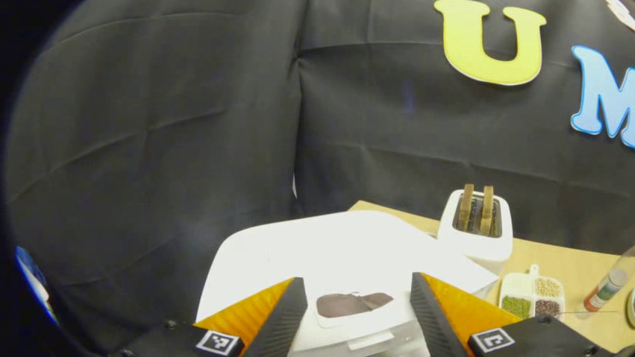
depth difference (point [345, 141] farther than point [488, 326]) ... 30.0 inches
direct distance point [345, 141]–point [158, 191] ... 26.2 inches
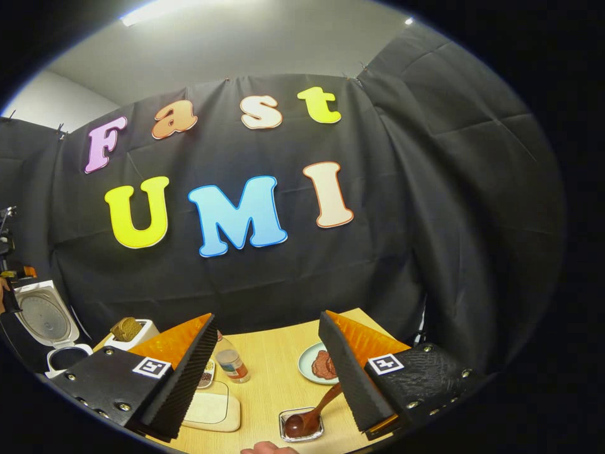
direct distance point [244, 110]–point [161, 359] ... 39.6 inches
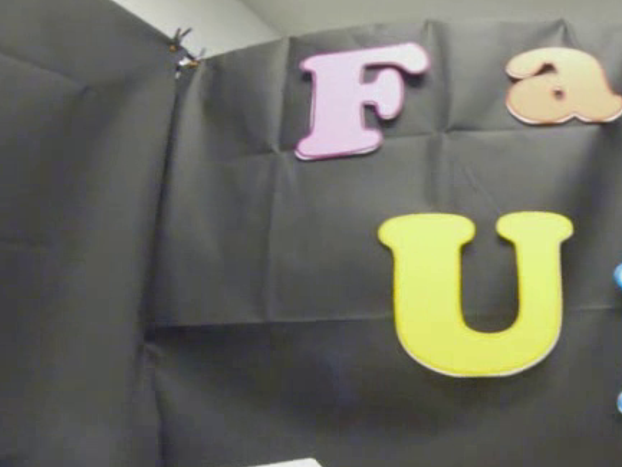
direct distance point [565, 266]–point [349, 161] ... 19.2 inches
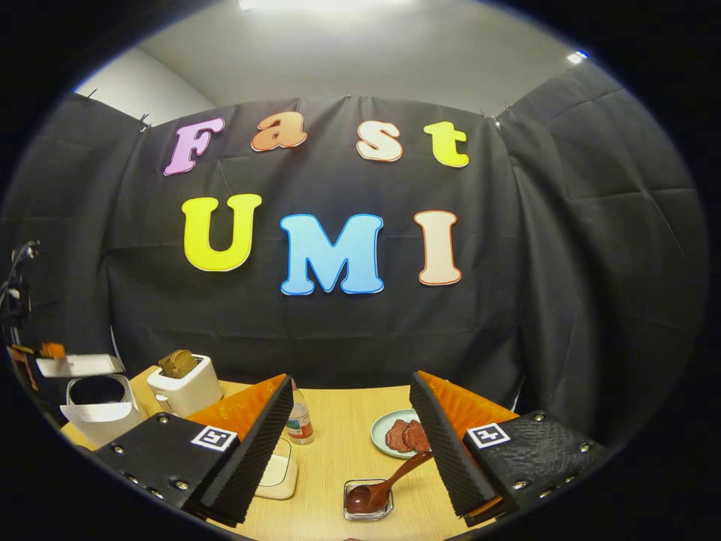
direct distance point [235, 186]–point [247, 331] ... 23.8 inches
